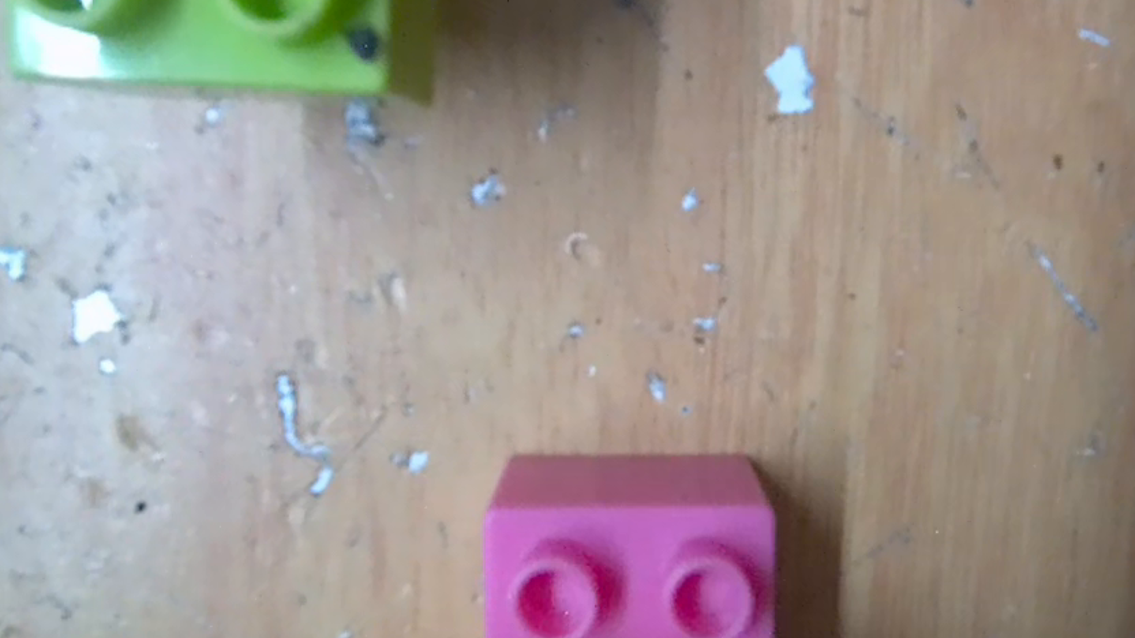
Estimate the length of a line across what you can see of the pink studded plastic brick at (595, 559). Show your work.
True span ≈ 3.0 cm
Edge pixels: (484, 559), (774, 559)
Apparent span = 774 − 484 = 290 px
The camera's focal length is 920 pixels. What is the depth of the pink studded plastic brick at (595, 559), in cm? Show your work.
Depth = focal length × true span ÷ apparent span = 920 × 3.0 ÷ 290 = 9.5 cm
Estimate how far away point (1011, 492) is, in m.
0.117
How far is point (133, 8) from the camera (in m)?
0.073
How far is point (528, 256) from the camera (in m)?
0.114
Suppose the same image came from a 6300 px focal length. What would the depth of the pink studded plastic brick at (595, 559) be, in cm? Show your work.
Depth = focal length × true span ÷ apparent span = 6300 × 3.0 ÷ 290 = 65.2 cm
